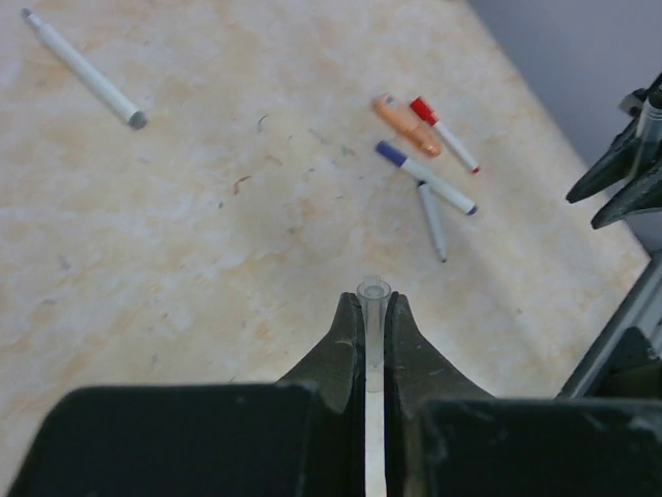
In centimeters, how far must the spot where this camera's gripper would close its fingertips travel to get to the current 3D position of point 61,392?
21.5

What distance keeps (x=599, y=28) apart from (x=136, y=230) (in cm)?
63.7

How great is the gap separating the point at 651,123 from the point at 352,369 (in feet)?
0.487

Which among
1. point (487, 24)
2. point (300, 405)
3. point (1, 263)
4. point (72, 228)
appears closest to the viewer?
point (300, 405)

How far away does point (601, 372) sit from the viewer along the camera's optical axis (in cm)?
44.2

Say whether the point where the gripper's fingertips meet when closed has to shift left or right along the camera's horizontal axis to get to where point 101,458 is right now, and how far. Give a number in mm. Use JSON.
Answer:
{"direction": "left", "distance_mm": 32}

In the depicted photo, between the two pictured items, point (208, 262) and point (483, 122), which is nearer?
point (208, 262)

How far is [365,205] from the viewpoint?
0.407 meters

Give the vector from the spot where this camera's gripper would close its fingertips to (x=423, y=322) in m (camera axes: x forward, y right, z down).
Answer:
(0.237, 0.066, 0.045)

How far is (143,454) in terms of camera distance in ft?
0.110

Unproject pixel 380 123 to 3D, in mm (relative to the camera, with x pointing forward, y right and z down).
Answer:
(455, 51, -128)

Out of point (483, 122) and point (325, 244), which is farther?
point (483, 122)

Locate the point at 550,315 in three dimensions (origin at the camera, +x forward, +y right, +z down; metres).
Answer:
(0.454, 0.235, 0.071)

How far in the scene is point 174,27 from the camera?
39.5cm

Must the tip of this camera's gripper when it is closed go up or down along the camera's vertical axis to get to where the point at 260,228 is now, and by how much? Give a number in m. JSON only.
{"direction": "up", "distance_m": 0.035}

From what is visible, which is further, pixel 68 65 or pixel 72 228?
pixel 68 65

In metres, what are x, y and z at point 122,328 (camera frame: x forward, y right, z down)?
(0.292, -0.129, 0.050)

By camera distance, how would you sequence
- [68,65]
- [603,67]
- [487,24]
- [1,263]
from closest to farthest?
[1,263] < [68,65] < [603,67] < [487,24]

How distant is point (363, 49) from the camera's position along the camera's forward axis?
0.489 meters

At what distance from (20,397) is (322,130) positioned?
296mm

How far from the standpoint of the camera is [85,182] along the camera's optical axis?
0.317m

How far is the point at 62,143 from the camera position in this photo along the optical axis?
0.321 meters

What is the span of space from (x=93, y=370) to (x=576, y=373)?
0.430 metres

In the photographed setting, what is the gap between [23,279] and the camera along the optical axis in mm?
281

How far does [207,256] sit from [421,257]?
0.625 feet

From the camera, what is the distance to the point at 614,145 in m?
0.201

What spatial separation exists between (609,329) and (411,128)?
1.068ft
